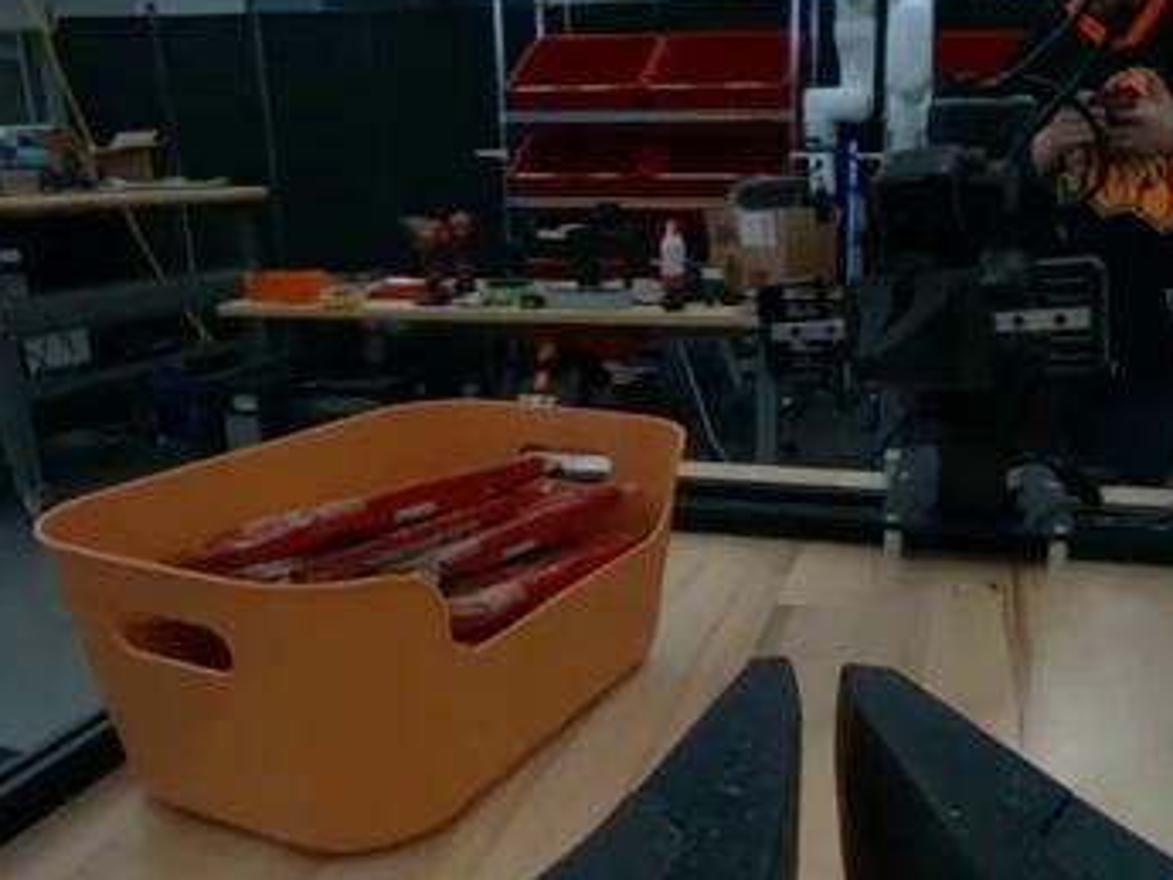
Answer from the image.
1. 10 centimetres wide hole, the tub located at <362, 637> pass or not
no
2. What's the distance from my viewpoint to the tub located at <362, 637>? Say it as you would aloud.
thirty-eight centimetres
